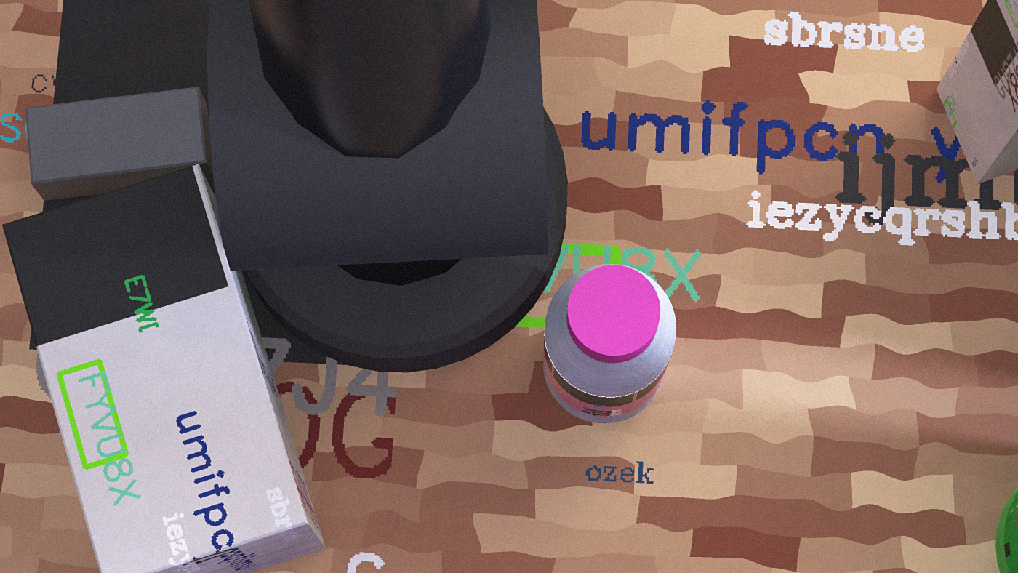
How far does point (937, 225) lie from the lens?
0.853m

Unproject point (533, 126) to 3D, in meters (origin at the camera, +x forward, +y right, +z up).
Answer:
(0.698, 0.007, 0.048)

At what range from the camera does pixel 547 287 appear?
84.9 centimetres

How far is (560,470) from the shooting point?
834mm

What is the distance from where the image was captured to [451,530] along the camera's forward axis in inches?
32.65

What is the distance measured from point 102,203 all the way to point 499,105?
15.9cm

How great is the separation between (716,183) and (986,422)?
0.426 ft

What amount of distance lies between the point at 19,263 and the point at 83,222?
25mm

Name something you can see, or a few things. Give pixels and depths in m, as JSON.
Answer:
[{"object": "box", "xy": [161, 382], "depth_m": 0.765}]

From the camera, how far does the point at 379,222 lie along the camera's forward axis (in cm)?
71.1

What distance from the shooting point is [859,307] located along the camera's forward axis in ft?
2.778

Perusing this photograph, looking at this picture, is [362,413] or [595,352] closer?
[595,352]

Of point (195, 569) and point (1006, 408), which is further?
point (1006, 408)

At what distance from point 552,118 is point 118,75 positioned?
0.162 metres

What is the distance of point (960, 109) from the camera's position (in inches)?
33.17

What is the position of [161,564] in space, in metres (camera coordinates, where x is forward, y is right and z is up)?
(0.752, -0.112, -0.089)

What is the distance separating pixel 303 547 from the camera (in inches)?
31.72

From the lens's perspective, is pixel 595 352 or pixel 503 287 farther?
pixel 503 287
